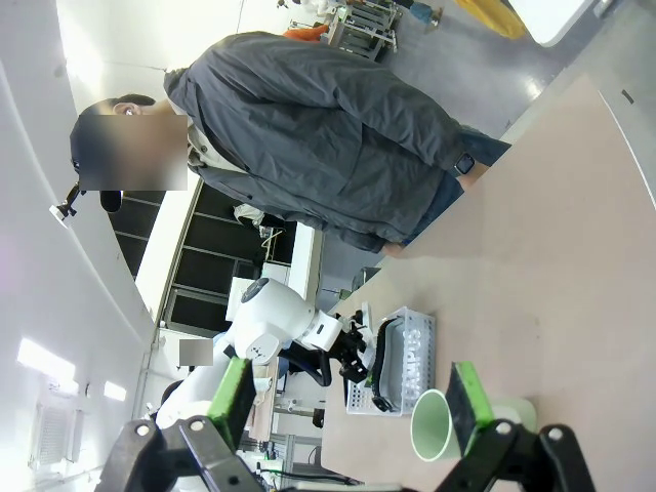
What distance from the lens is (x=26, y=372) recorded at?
6.126 feet

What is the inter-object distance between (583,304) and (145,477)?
0.477 metres

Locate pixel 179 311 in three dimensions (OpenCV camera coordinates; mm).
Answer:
(-2419, 942, 5678)

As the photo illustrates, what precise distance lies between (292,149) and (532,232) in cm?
49.3

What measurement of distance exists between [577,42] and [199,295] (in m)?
5.873

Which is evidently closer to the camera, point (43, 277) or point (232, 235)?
point (43, 277)

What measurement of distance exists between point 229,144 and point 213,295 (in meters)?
5.458

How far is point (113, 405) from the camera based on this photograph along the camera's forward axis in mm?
3847

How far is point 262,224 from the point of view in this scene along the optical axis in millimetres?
6072

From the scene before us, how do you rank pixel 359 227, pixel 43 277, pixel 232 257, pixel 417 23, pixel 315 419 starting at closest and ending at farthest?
pixel 359 227
pixel 43 277
pixel 315 419
pixel 417 23
pixel 232 257

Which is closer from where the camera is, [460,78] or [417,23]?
[460,78]

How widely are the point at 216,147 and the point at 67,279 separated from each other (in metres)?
2.558

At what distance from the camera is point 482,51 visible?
6.898 ft

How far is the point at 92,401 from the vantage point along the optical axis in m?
3.155

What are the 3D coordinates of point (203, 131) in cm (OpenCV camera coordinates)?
(-28.2, -27.4, 77.7)

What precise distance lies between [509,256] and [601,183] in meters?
0.198

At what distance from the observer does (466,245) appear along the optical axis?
673mm

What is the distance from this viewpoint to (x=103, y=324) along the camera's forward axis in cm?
342.1

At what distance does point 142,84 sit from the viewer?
418.5 centimetres

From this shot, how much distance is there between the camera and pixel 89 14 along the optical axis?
9.948 ft

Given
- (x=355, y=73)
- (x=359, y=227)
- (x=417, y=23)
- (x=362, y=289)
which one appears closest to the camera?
(x=355, y=73)

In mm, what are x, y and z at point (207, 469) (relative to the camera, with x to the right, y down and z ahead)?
(-31, 55, 80)
